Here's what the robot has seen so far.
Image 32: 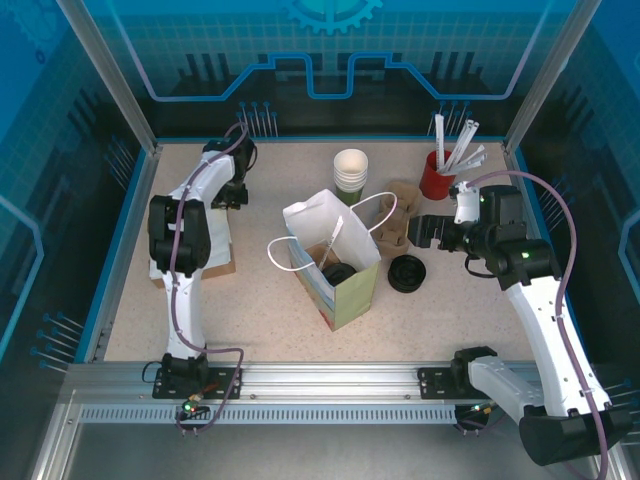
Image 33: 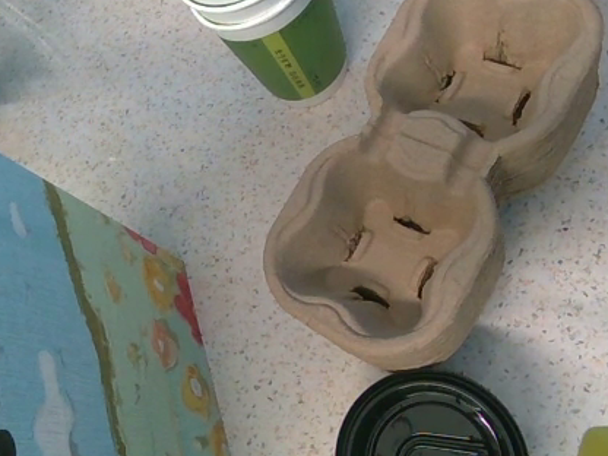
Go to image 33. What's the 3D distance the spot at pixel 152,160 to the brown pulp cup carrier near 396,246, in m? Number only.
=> 0.245
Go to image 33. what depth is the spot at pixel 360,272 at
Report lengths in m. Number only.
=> 0.318
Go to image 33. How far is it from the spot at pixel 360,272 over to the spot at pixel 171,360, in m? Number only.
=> 0.125
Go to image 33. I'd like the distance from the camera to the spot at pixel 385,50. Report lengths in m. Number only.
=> 0.315
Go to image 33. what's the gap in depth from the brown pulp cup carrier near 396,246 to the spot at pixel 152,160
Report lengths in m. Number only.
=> 0.156
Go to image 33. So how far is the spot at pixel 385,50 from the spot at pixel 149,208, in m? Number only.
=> 0.233
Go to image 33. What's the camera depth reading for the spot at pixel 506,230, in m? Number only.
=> 0.351
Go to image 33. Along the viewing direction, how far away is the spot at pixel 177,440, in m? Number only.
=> 0.304
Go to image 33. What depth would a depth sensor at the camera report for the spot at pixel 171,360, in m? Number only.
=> 0.338
